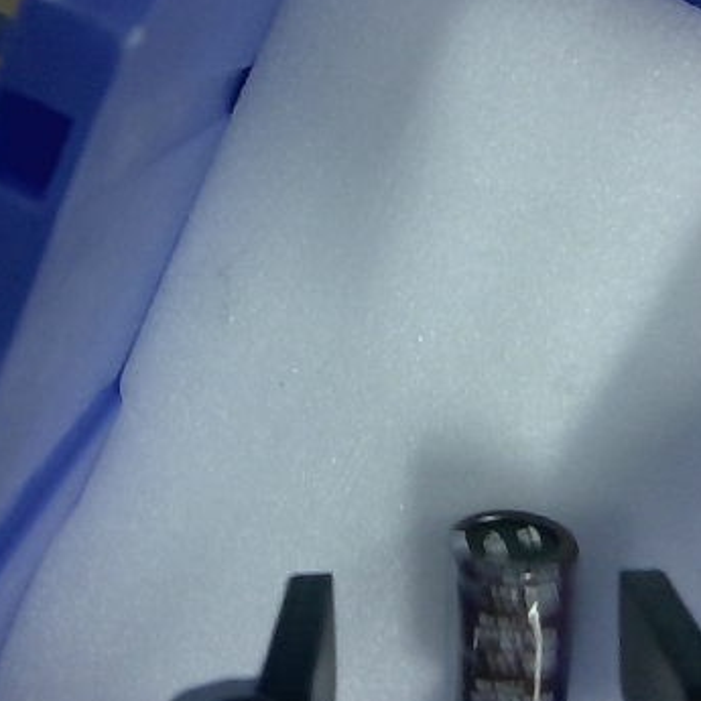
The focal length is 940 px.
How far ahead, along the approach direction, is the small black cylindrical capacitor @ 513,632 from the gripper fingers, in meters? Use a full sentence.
Moving straight along its axis, the tool tip reaches the level of the small black cylindrical capacitor @ 513,632 after 0.055 meters.
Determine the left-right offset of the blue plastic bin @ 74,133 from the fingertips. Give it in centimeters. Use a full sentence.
Seen from the wrist camera, the blue plastic bin @ 74,133 is offset from the fingertips by 5.7 centimeters to the left.
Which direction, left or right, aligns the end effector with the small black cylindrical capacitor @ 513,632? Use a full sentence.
To bring the tool in line with the small black cylindrical capacitor @ 513,632, nudge it right.
